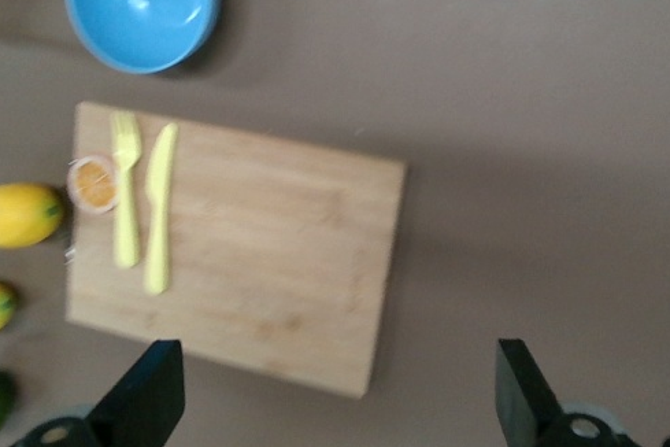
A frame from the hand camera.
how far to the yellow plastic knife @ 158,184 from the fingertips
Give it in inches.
16
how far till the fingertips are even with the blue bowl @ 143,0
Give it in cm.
35
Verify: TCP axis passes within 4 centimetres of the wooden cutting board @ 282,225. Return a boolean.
false
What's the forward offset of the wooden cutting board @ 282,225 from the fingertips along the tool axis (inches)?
14
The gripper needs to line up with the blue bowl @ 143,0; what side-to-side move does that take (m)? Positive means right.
-0.21
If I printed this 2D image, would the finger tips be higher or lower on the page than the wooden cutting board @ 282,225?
lower
